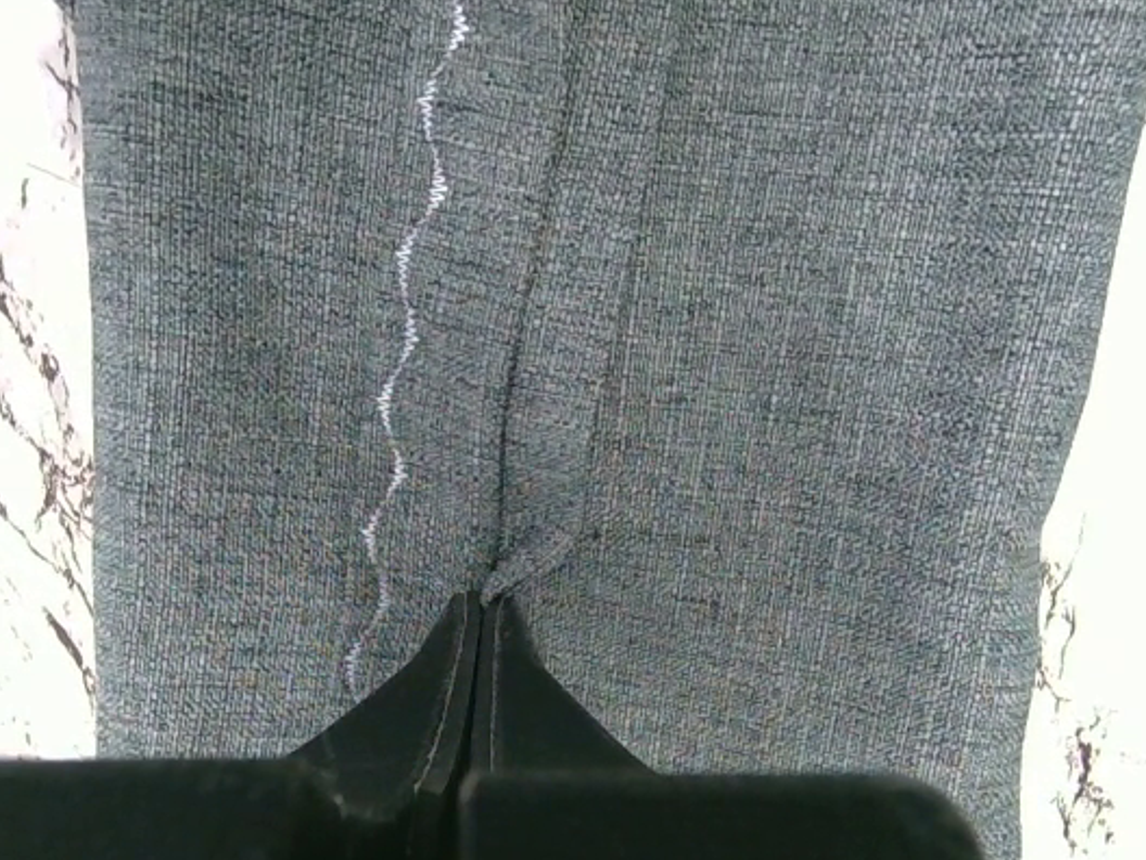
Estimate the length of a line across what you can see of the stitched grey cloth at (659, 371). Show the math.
Physical span ≈ 15.8 cm
Edge pixels: (95, 281), (1068, 436)
Apparent span = √((1068 - 95)² + (436 - 281)²) = 985 px
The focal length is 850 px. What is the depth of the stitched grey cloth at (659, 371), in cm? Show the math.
Depth = focal length · physical span / apparent span = 850 · 15.8 / 985 = 13.6 cm
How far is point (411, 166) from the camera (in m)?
0.131
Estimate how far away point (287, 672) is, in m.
0.155
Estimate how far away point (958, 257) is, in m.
0.131
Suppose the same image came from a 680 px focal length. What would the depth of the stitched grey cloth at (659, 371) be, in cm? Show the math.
Depth = focal length · physical span / apparent span = 680 · 15.8 / 985 = 10.9 cm
